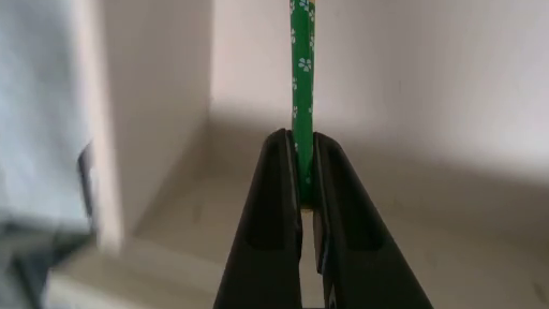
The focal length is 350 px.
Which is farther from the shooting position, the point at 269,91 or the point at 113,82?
the point at 269,91

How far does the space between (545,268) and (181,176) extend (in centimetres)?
29.2

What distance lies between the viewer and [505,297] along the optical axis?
0.774ft

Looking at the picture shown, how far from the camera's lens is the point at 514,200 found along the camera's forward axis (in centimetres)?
27.3

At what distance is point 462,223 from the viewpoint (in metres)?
0.292

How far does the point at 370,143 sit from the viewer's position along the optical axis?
0.288 metres

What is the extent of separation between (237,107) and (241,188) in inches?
2.82

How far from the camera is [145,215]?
0.257 meters

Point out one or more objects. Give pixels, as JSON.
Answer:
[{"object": "chopstick", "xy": [301, 88]}]

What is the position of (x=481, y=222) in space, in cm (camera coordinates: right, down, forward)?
(17.2, 5.7, 28.8)

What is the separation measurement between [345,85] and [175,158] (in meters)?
0.146

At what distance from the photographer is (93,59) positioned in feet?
0.603

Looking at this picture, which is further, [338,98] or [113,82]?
[338,98]

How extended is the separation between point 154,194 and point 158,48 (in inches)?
4.20

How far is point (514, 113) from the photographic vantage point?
0.804 ft

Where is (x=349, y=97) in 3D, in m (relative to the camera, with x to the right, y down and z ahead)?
(0.059, -0.045, 0.276)

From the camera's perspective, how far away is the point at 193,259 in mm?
239
